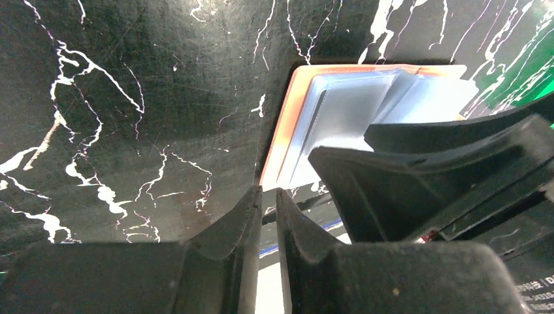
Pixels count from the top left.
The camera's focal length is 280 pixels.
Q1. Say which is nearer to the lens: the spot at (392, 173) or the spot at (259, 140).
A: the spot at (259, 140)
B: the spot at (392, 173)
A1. B: the spot at (392, 173)

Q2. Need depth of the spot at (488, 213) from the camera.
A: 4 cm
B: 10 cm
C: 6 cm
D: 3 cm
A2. B: 10 cm

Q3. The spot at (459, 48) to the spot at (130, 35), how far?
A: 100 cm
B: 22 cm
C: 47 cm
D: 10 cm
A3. B: 22 cm

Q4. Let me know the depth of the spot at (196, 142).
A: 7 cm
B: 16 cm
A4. B: 16 cm

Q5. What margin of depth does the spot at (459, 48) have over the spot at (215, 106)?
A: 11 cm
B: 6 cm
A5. B: 6 cm

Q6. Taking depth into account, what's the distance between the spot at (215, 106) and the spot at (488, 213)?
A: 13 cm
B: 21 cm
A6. A: 13 cm

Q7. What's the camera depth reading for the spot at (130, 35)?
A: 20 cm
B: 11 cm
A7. B: 11 cm

